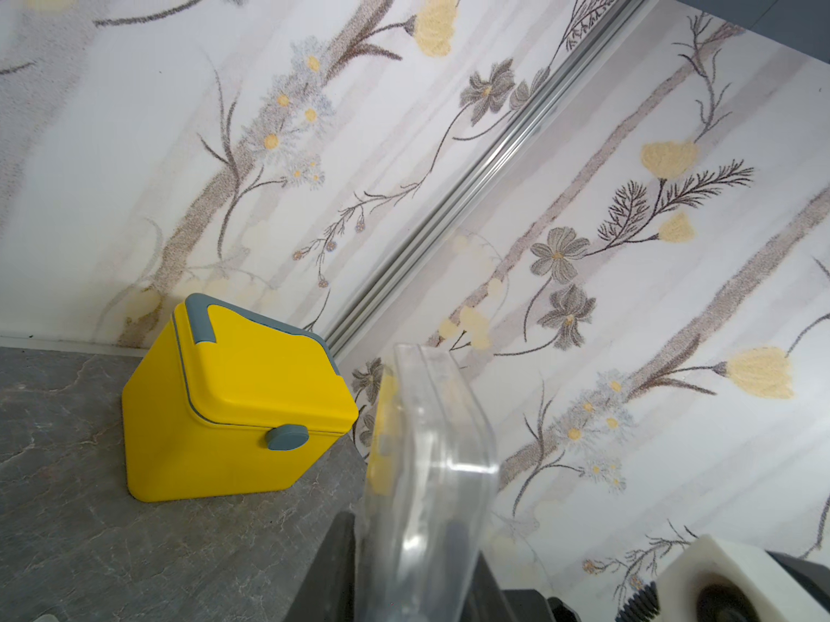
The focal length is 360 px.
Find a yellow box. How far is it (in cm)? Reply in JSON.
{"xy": [238, 403], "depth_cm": 32.8}
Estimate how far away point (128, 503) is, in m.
0.344
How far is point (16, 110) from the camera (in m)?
0.296
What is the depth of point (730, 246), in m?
0.555
